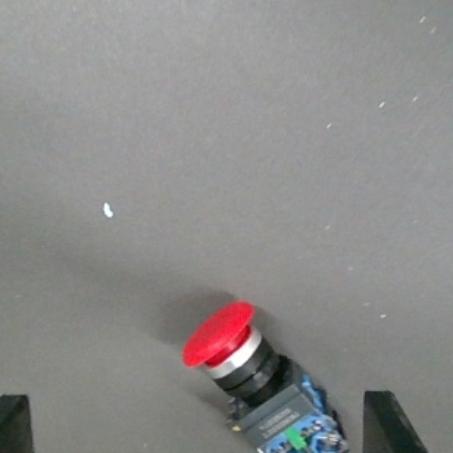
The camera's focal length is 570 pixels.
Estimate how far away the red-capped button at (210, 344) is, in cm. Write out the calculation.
Real span ~ 3.8 cm
Endpoints: (186, 365), (253, 307)
Span in pixels = sqrt((253 - 186)**2 + (365 - 307)**2) = 89 px
Distance = focal length * real span / span in pixels = 570 * 3.8 / 89 = 24.3 cm
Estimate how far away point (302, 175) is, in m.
0.259
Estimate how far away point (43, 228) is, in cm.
27.2
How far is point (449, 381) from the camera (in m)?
0.264
